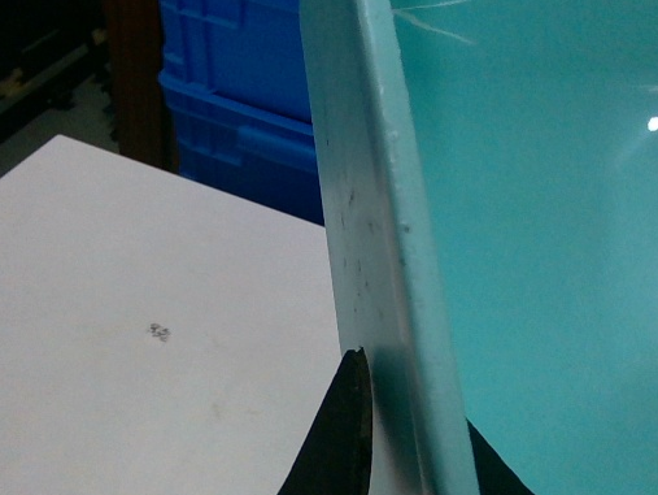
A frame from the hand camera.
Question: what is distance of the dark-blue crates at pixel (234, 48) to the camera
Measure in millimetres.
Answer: Approximately 481 millimetres.

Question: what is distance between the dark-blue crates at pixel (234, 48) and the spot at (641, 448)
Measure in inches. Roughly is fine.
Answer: It comes to 18 inches.

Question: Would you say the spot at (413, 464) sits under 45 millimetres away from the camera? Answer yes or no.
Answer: no

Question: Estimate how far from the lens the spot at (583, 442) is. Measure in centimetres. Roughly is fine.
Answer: 15 centimetres or so.

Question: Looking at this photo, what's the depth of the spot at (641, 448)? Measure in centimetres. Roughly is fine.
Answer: About 15 centimetres.

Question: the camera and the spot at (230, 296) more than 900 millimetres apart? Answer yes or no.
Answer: no

